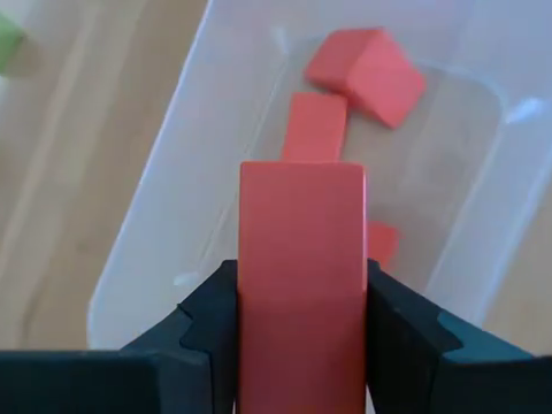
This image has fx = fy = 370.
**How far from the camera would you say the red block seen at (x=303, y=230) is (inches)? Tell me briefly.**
About 3 inches.

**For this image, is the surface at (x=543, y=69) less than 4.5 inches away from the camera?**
Nope.

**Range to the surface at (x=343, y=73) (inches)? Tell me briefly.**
Somewhere near 7 inches.

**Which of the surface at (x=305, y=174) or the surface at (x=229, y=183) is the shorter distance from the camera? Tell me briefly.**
The surface at (x=305, y=174) is the nearer one.

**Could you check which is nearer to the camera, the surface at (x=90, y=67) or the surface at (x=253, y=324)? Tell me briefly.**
The nearer one is the surface at (x=253, y=324).

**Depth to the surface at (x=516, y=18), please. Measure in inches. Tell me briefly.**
The surface at (x=516, y=18) sits about 8 inches away.

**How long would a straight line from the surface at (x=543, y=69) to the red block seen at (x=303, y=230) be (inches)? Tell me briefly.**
Looks like 7 inches.

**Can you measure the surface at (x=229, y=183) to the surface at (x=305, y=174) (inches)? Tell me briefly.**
That's roughly 6 inches.

